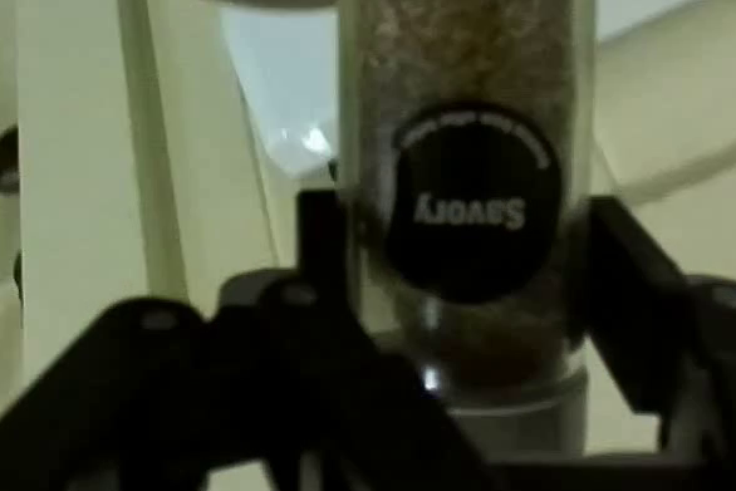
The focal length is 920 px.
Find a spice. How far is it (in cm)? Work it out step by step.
Location: (469, 35)
Opposite edges: (340, 183), (588, 188)
Apparent size = sqrt((588 - 340)**2 + (188 - 183)**2) = 248 px
Actual size ~ 3.9 cm
Distance = focal length * actual size / apparent size = 920 * 3.9 / 248 = 14.5 cm
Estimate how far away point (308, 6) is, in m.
0.313
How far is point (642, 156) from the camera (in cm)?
39.6
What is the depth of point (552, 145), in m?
0.138
